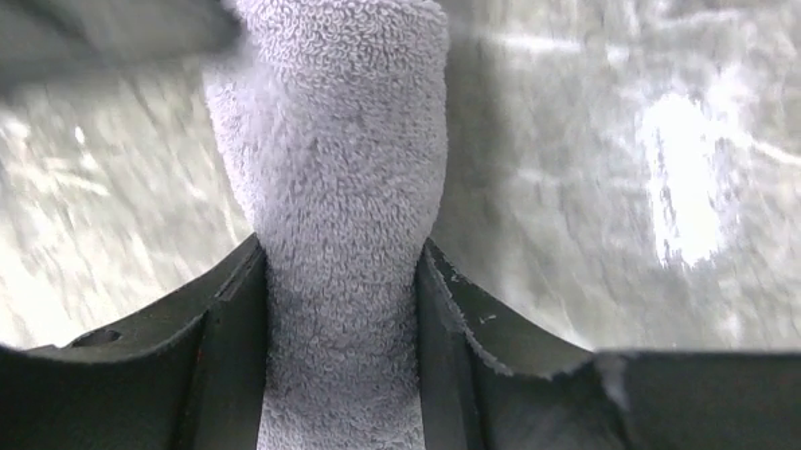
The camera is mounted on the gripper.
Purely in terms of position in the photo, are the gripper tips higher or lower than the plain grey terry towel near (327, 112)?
The gripper tips are lower in the photo.
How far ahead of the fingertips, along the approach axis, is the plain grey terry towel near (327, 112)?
About 0.5 centimeters along the axis.
